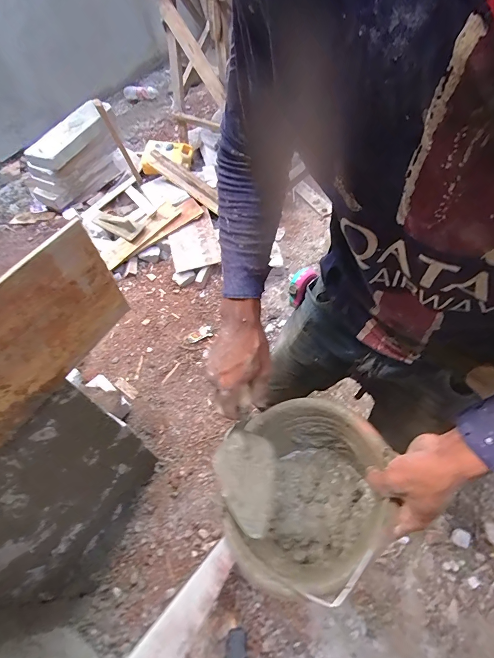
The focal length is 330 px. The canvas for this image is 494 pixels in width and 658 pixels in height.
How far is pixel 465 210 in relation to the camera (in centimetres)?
22.0

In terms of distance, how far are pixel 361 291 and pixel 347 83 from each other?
33.2 cm

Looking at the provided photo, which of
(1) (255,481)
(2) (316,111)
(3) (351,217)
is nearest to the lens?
(2) (316,111)

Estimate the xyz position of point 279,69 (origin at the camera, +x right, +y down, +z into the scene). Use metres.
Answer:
(0.023, -0.182, 0.233)

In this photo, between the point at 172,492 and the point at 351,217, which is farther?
the point at 172,492

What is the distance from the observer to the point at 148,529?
105.4cm

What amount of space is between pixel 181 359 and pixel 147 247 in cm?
63.8

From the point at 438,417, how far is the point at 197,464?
0.843 meters

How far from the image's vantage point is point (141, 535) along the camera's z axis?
41.19 inches

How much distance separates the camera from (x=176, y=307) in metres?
1.565

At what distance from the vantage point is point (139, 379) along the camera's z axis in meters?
1.388

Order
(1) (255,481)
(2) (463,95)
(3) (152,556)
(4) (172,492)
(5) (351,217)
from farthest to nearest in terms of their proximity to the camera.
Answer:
(4) (172,492)
(3) (152,556)
(1) (255,481)
(5) (351,217)
(2) (463,95)

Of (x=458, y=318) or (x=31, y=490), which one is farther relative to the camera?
(x=31, y=490)

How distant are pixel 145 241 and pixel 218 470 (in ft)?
4.726

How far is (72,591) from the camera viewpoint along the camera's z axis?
0.960 meters

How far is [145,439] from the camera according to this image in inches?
49.43

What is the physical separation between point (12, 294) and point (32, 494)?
487 mm

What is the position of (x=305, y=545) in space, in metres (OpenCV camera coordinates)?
(0.089, 0.327, 0.503)

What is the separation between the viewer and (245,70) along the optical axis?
29.7cm

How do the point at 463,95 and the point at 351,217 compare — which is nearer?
the point at 463,95

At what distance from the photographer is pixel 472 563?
0.983 metres

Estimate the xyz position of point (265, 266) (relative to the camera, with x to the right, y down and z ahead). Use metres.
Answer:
(0.025, -0.082, 0.441)

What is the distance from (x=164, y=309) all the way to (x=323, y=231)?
0.907m
